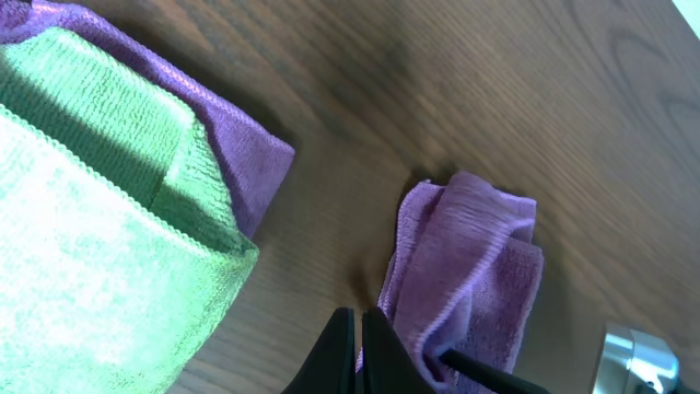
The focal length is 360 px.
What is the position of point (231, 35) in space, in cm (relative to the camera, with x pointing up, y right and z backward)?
(9.5, -7.1, -20.6)

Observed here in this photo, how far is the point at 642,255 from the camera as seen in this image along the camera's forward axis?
37.7 cm

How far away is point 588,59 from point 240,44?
1.052 ft

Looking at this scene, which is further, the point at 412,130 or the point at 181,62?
the point at 412,130

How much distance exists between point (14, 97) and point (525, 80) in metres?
0.327

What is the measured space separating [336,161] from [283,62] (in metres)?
0.069

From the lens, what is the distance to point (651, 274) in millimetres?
384

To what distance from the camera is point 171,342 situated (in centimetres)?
14.5

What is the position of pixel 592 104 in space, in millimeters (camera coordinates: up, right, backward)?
(90, 230, -338)

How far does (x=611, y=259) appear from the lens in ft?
1.164

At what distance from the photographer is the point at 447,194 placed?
0.249 m

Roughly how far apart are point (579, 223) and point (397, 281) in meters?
0.207

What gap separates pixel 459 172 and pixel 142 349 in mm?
226

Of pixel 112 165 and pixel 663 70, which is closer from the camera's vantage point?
pixel 112 165

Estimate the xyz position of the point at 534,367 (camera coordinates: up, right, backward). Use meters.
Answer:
(-0.150, 0.161, -0.313)

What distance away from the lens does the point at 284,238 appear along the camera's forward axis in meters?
0.221

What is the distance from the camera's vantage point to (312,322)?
0.229 meters

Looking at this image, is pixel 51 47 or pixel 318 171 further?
pixel 318 171

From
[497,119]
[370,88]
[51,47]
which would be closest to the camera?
[51,47]

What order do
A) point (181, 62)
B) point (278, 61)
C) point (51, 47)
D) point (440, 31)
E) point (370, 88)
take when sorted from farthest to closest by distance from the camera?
point (440, 31), point (370, 88), point (278, 61), point (181, 62), point (51, 47)

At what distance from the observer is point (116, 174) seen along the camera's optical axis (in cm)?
13.7

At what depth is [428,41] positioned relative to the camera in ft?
0.856

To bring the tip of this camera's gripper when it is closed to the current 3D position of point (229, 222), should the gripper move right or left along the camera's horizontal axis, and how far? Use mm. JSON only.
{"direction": "left", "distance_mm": 54}

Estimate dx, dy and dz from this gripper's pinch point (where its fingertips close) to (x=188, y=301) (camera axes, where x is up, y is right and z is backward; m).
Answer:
(-0.007, -0.064, -0.044)

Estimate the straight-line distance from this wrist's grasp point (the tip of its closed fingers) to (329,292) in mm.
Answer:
142

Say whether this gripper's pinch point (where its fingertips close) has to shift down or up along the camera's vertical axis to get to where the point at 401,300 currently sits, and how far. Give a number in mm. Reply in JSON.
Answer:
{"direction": "down", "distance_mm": 33}

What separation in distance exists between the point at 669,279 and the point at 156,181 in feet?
1.695
